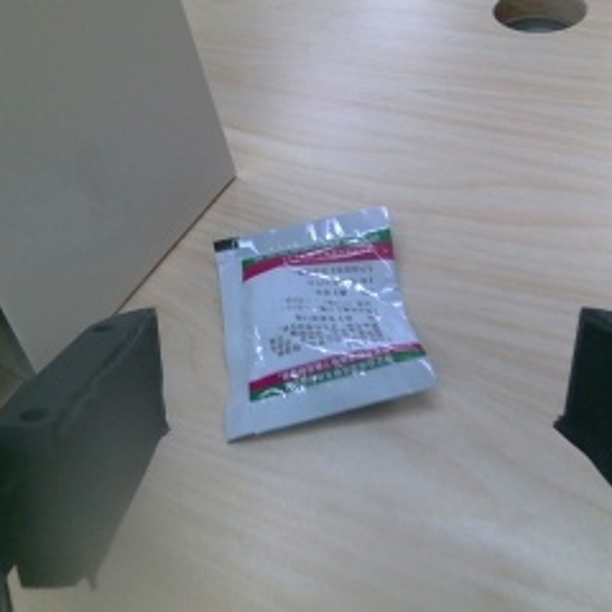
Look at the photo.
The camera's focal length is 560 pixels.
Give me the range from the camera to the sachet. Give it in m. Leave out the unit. 0.195
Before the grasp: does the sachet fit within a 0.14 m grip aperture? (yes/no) Yes
